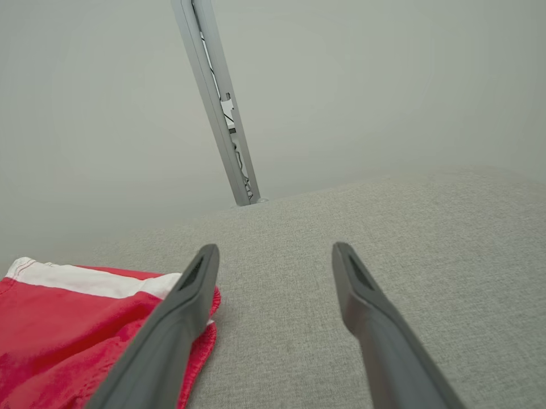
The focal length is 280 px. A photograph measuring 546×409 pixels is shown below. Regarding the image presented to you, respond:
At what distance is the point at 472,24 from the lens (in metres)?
0.575

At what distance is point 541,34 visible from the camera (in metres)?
0.577

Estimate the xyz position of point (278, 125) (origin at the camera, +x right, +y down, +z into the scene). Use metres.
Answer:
(0.013, -0.181, 0.667)

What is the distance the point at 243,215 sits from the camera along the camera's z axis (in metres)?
0.391

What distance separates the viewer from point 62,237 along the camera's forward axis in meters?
0.765

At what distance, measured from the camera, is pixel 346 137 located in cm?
67.8

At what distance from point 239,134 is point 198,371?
574mm

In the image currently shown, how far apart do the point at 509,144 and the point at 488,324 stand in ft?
2.308

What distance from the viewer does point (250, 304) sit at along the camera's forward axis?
0.741 feet

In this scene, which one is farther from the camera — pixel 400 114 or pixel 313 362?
pixel 400 114

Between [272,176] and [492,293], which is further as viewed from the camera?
[272,176]

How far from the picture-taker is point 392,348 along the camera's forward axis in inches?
2.51

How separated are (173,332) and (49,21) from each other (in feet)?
2.478

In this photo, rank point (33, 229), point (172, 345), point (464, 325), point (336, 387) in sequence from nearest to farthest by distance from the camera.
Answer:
point (172, 345)
point (336, 387)
point (464, 325)
point (33, 229)

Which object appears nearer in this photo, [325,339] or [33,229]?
[325,339]

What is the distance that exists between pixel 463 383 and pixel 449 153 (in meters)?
0.673

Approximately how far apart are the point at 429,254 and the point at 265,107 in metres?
0.508

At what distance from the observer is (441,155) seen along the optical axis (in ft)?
2.281

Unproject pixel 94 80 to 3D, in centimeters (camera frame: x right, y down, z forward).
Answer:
(-37.9, -26.4, 60.7)

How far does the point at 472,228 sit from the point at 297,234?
171 millimetres

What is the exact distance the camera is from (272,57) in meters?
0.605

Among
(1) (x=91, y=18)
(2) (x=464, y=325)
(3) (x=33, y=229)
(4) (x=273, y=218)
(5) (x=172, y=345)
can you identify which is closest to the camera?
(5) (x=172, y=345)

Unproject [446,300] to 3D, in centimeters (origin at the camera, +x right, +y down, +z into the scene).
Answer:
(12.6, 7.0, 19.6)
